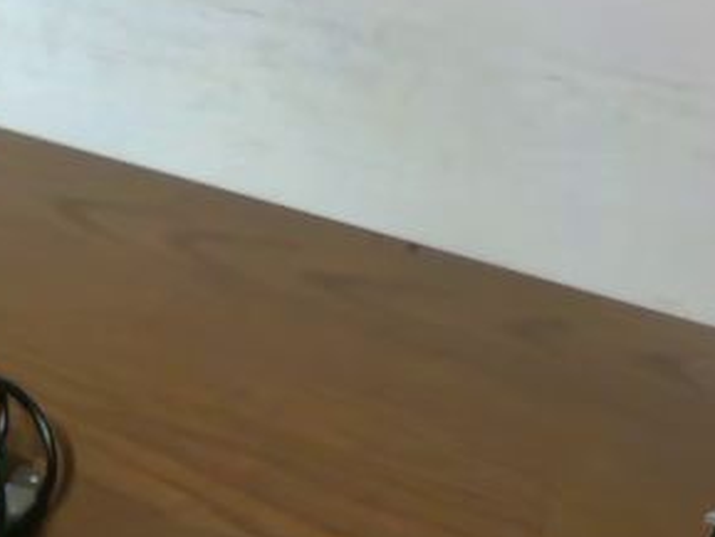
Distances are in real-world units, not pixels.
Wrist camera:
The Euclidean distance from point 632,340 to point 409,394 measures 19.4 cm.
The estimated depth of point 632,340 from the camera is 55.8 cm.
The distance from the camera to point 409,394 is 44.3 cm.
